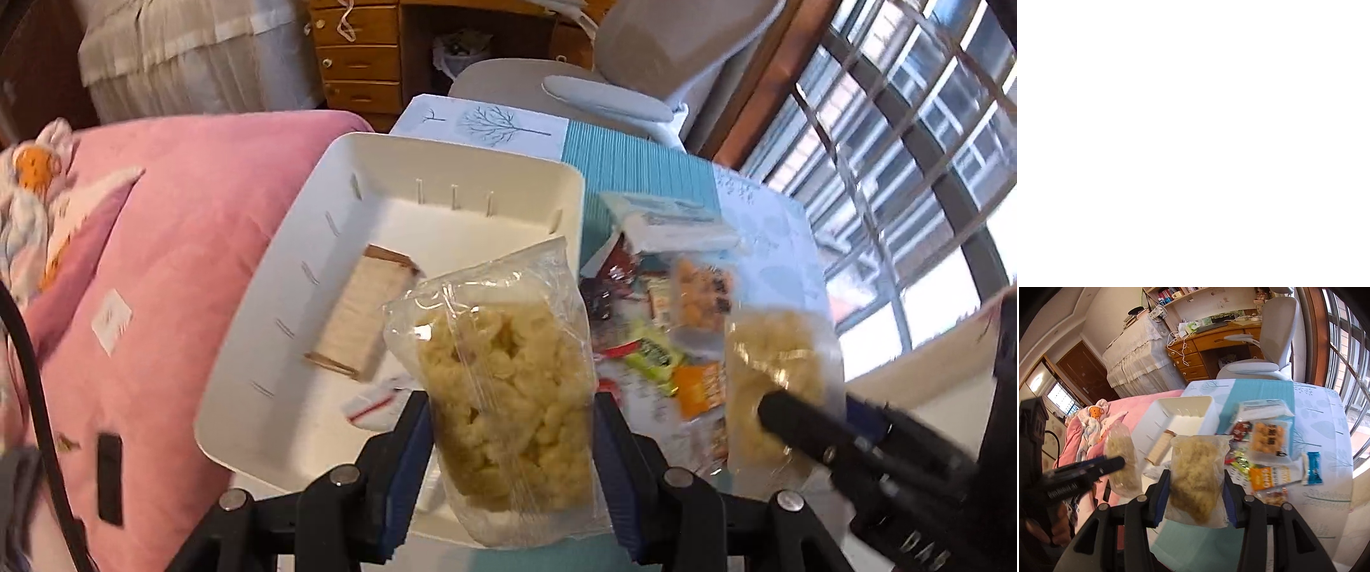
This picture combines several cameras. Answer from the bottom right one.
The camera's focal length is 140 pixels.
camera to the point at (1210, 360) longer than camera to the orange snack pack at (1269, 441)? Yes
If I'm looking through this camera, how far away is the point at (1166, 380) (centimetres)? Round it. 149
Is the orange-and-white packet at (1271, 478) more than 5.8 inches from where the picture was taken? Yes
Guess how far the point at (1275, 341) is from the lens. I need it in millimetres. 492
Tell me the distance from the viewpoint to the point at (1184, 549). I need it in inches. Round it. 9
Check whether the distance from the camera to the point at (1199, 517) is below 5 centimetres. No
